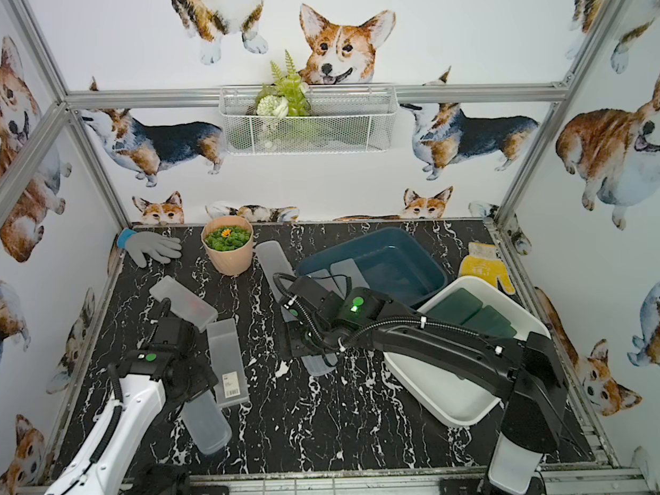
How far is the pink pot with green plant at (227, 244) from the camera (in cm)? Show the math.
Actual span ≈ 16.3 cm
Endpoints: (227, 215), (227, 274)
Span in the image = 274 - 215 = 59 px
Focal length ≈ 400 px
Distance from the camera = focal length × actual span / span in the image = 400 × 16.3 / 59 = 110.5 cm
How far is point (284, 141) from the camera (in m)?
0.91
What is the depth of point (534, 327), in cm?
93.1
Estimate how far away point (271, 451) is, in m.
0.82
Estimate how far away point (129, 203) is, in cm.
121.2
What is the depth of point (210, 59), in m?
0.90
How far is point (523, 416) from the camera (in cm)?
45.1
